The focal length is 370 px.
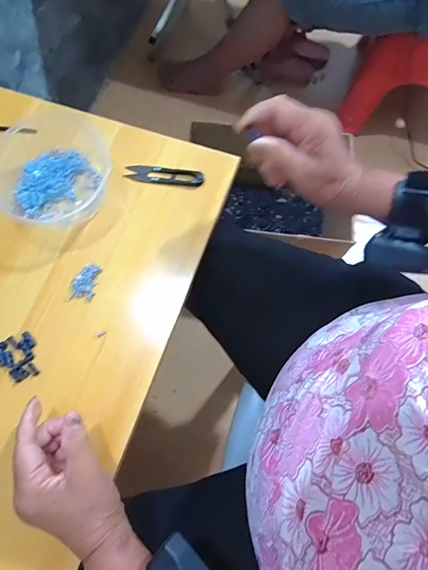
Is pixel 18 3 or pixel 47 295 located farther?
pixel 18 3

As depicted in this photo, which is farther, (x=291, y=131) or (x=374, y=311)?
(x=374, y=311)

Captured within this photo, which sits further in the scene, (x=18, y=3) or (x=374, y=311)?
(x=18, y=3)

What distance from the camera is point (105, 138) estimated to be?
490 mm

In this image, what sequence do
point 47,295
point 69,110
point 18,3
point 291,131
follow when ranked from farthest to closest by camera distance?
point 18,3 > point 69,110 > point 47,295 > point 291,131

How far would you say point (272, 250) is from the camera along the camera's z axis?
0.618 metres

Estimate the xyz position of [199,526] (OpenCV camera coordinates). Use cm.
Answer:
(-1.5, 25.0, 38.5)

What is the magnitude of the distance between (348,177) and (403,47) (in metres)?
0.684

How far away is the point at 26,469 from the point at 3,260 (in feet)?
0.801

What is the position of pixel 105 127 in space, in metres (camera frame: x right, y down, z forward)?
(-0.147, -0.215, 0.499)

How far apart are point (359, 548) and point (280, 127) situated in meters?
0.319

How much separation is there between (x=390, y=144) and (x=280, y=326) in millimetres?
762

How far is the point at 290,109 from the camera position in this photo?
32.9cm

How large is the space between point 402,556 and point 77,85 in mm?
1211

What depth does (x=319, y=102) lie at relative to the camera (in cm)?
120.3

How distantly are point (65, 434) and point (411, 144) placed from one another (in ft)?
3.795

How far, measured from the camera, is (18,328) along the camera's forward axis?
16.80 inches

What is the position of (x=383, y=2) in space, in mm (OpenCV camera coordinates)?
(335, -559, 731)

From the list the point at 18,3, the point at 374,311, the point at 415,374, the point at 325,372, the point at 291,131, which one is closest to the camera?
the point at 415,374

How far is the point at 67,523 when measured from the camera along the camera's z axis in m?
0.315

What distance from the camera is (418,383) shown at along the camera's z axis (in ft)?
0.681

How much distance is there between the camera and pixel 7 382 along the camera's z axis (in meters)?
0.408

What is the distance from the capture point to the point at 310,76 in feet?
3.813
